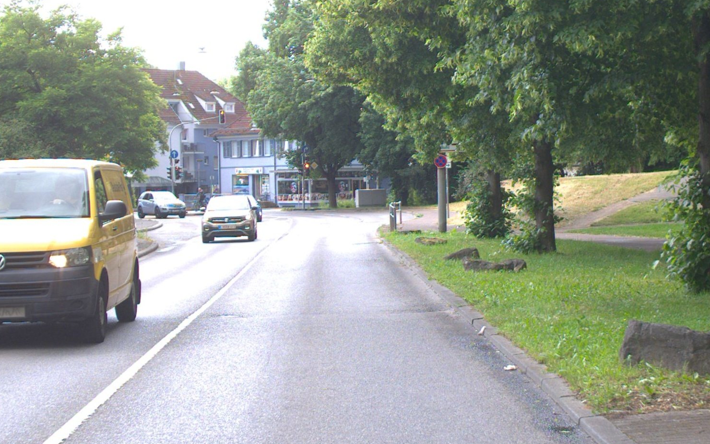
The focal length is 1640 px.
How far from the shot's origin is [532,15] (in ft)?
54.3

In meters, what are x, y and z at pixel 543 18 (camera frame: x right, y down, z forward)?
(1.87, -1.99, 16.29)

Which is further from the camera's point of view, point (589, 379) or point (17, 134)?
point (17, 134)

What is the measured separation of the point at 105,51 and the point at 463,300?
30246 millimetres

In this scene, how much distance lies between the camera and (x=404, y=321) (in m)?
19.4

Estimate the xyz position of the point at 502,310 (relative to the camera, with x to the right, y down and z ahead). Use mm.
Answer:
(1730, 1037, 19304)

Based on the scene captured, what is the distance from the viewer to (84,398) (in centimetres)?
1247

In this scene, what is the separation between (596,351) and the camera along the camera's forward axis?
14.0m

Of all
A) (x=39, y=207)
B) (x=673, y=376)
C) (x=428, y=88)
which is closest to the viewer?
(x=673, y=376)

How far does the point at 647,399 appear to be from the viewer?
1115cm

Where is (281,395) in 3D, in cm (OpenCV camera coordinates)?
(-56, 132, 1257)

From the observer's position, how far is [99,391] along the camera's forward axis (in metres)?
12.8

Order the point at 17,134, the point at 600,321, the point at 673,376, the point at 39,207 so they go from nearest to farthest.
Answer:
the point at 673,376 < the point at 600,321 < the point at 39,207 < the point at 17,134

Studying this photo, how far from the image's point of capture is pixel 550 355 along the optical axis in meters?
14.4

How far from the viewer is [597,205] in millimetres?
61873

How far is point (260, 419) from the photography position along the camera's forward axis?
36.9ft

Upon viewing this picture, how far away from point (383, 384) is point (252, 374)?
136 cm

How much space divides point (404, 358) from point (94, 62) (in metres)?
38.4

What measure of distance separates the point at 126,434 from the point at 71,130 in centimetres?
3918

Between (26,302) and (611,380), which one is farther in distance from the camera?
(26,302)

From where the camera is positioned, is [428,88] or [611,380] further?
[428,88]

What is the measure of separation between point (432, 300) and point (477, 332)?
5.23 m

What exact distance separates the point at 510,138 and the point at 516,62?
16.6 meters
